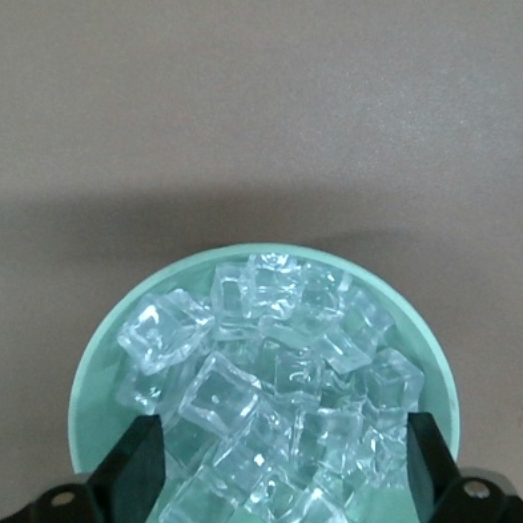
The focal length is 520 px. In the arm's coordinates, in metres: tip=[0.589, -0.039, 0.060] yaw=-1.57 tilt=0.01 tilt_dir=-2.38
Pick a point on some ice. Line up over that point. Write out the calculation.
Ice: pixel (165, 328)
Where the gripper would land: (288, 386)
Error right in the image ≈ -0.044 m
Error up in the image ≈ 0.027 m
Image right, in the arm's axes = (cos(yaw), sin(yaw)) = (cos(-1.57), sin(-1.57)) = (0.001, -1.000)
Image up, in the arm's axes = (-sin(yaw), cos(yaw)) = (1.000, 0.001)
Move = error right × image right + error up × image up = -0.044 × (0.001, -1.000) + 0.027 × (1.000, 0.001) = (0.027, 0.044) m
Goal = tip + move = (0.589, -0.039) + (0.027, 0.044) = (0.616, 0.005) m
Length of the move = √(0.027² + 0.044²) = 0.052 m
Lined up before moving (within 0.02 m)? 0.052 ≥ 0.02, so no
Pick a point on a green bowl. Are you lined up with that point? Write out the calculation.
Green bowl: pixel (97, 421)
Where the gripper would land: (288, 386)
Error right in the image ≈ -0.068 m
Error up in the image ≈ -0.005 m
Image right, in the arm's axes = (cos(yaw), sin(yaw)) = (cos(-1.57), sin(-1.57)) = (0.001, -1.000)
Image up, in the arm's axes = (-sin(yaw), cos(yaw)) = (1.000, 0.001)
Move = error right × image right + error up × image up = -0.068 × (0.001, -1.000) + (-0.005) × (1.000, 0.001) = (-0.005, 0.068) m
Goal = tip + move = (0.589, -0.039) + (-0.005, 0.068) = (0.584, 0.029) m
Length of the move = √((-0.005)² + 0.068²) = 0.068 m
Lined up (within 0.02 m)? 0.068 ≥ 0.02, so no
